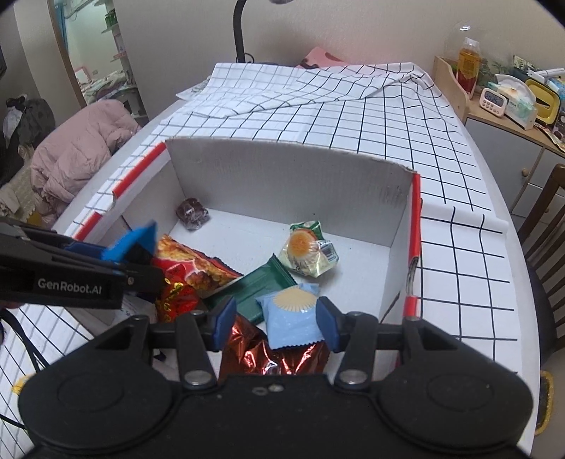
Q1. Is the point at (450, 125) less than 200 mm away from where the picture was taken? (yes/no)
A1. No.

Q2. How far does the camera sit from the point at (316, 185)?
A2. 25.6 cm.

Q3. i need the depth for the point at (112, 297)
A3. 11.8 cm.

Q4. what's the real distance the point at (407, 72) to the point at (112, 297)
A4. 75.7 cm.

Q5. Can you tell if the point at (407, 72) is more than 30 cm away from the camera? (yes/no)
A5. Yes.

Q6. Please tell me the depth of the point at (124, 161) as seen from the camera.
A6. 47.0 cm.

